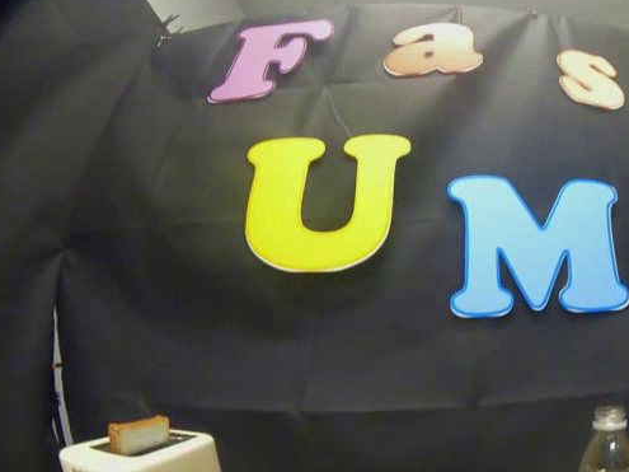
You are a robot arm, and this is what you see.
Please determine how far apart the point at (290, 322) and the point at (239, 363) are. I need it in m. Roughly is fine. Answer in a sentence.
The actual distance between the point at (290, 322) and the point at (239, 363) is close to 0.12 meters.
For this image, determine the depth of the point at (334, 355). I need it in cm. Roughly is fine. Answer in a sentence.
Along the camera's viewing axis, the point at (334, 355) is 64 centimeters out.
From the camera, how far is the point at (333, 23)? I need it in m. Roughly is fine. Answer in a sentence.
The point at (333, 23) has a depth from the camera of 1.00 meters.
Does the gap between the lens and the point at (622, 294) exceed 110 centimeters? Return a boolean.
False
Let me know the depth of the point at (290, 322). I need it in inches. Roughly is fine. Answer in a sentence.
The point at (290, 322) has a depth from the camera of 27 inches.
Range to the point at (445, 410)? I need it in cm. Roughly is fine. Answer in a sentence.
Looking through the camera, the point at (445, 410) is about 56 centimeters away.
